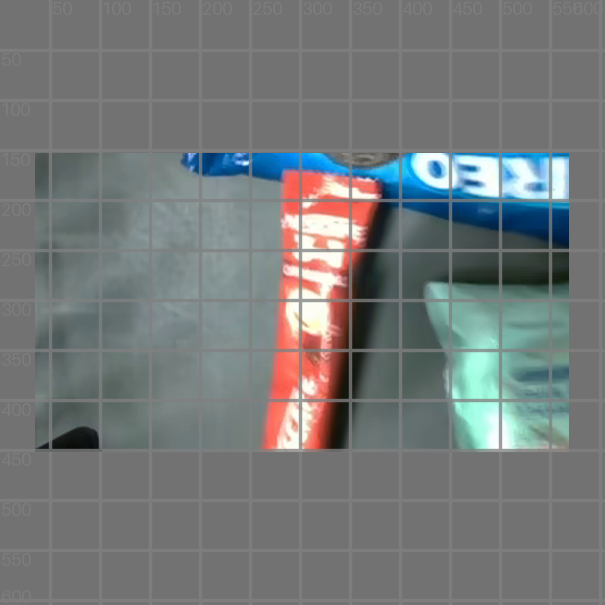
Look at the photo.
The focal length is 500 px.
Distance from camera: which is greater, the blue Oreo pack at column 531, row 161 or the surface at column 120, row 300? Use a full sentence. Out of the blue Oreo pack at column 531, row 161 and the surface at column 120, row 300, the one further from the camera is the surface at column 120, row 300.
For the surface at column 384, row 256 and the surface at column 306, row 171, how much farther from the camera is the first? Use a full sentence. From the camera, the surface at column 384, row 256 is more distant than the surface at column 306, row 171 by 26 mm.
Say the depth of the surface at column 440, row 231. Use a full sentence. The camera sees the surface at column 440, row 231 at a depth of 191 mm.
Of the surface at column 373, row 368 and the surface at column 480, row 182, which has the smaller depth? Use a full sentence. Looking at the surface at column 373, row 368 and the surface at column 480, row 182, what sits nearer the lens is the surface at column 480, row 182.
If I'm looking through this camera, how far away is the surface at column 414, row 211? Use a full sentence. Relative to the camera, the surface at column 414, row 211 sits at a depth of 190 mm.
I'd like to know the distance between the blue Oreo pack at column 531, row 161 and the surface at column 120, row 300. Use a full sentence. The real-world distance between the blue Oreo pack at column 531, row 161 and the surface at column 120, row 300 is approximately 169 mm.
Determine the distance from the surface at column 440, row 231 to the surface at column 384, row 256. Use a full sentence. The straight-line distance between the surface at column 440, row 231 and the surface at column 384, row 256 is 24 mm.
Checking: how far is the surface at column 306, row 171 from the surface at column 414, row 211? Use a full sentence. The actual distance between the surface at column 306, row 171 and the surface at column 414, row 211 is close to 48 mm.
